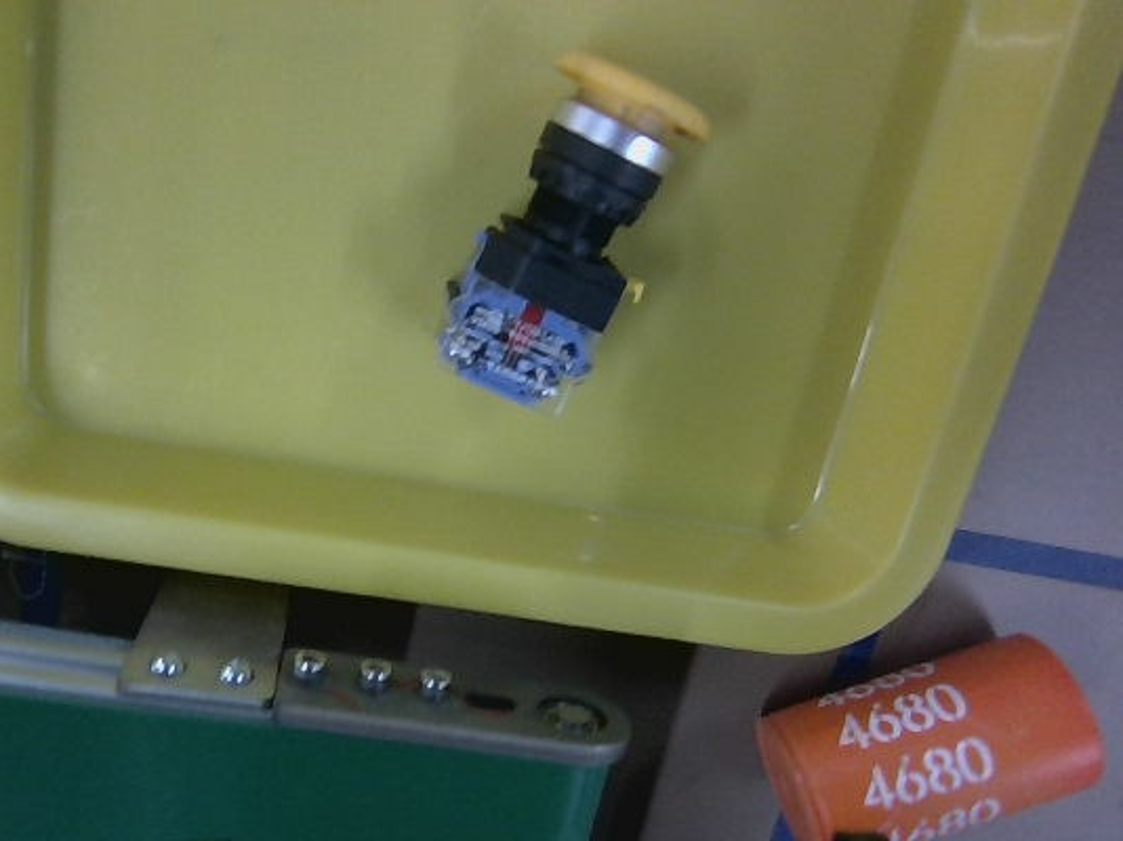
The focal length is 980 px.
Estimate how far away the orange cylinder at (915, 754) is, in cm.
26.3
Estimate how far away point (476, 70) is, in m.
0.233
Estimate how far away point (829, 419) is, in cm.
26.4
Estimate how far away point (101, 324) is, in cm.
24.7
